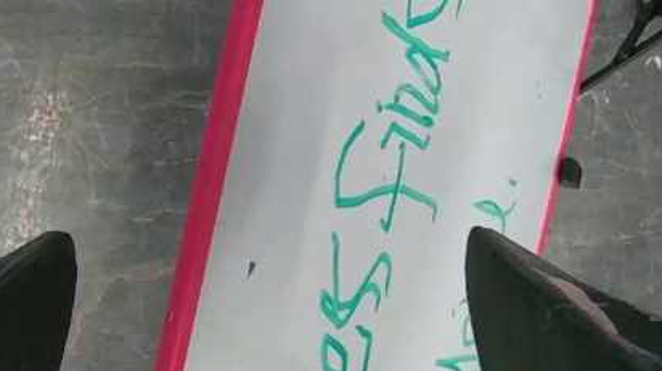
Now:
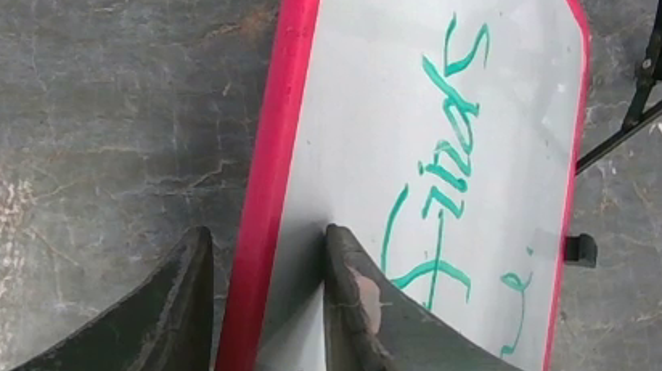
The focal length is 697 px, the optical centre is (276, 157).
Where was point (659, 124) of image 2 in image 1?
[655, 57]
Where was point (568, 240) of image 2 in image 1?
[560, 164]
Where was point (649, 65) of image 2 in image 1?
[650, 0]
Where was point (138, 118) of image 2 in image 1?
[164, 37]
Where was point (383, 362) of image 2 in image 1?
on the gripper
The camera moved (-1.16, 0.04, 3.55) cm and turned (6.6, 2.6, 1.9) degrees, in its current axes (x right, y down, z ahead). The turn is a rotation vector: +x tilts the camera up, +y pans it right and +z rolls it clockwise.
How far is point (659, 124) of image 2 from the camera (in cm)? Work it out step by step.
Same point in image 1: (655, 57)
Lens distortion: small
Without the rotation = (655, 57) rotated by (-6.6, -2.6, -1.9) degrees = (609, 128)
Shift in x = 609 − 659 = -50 px
Pixels from centre = 609 − 276 = 333 px
Depth = (focal length × move right − pixels from centre × move ahead) / shift = (697 × (-1.16) − 333 × 3.55) / (-50) = (-808.52 − 1182.15) / (-50) = -1990.67 / (-50) = 39.8 cm
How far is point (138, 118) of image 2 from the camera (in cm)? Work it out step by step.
Same point in image 1: (164, 37)
Lens distortion: small
Without the rotation = (164, 37) rotated by (-6.6, -2.6, -1.9) degrees = (130, 122)
Shift in x = 130 − 138 = -8 px, too small to triangulate
Depth ≈ 33.0 cm
